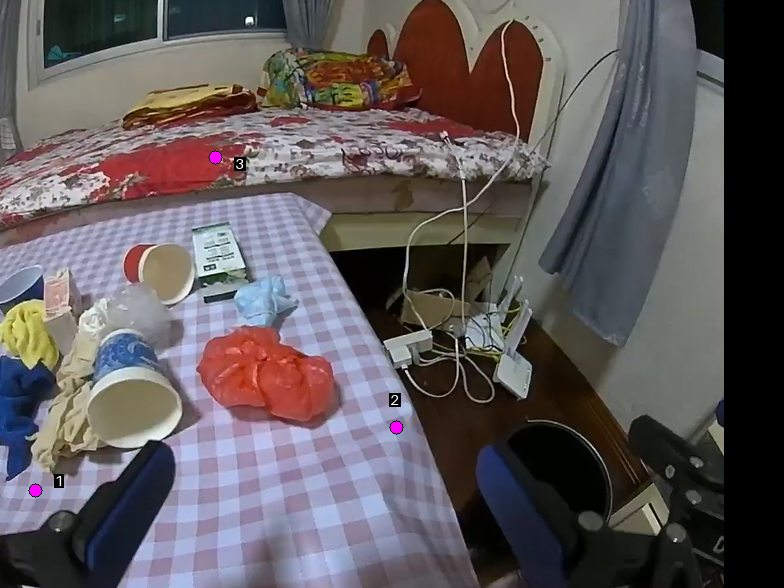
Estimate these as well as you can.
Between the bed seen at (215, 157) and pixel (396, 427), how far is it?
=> About 62.2 centimetres
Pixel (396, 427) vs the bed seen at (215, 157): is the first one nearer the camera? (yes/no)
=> Yes
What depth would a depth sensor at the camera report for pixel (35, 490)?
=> About 16.1 centimetres
